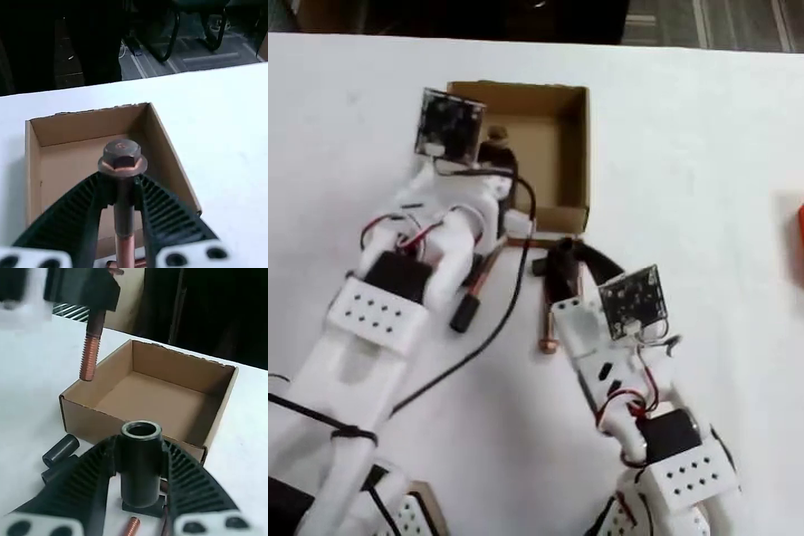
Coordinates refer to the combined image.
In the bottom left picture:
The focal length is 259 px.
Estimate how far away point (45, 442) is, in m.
0.278
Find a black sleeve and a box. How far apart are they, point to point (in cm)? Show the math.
Black sleeve: at (140, 465), depth ≈ 12.0 cm
Box: at (157, 397), depth ≈ 35.2 cm
Difference across the image ≈ 4.3 cm
Depth difference = 35.2 - 12.0 = 23.2 cm
Straight-line distance = sqrt(difference across the image^2 + depth difference^2) = sqrt(4.3^2 + 23.2^2) = 23.6 cm
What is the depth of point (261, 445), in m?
0.297
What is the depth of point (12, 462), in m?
0.256
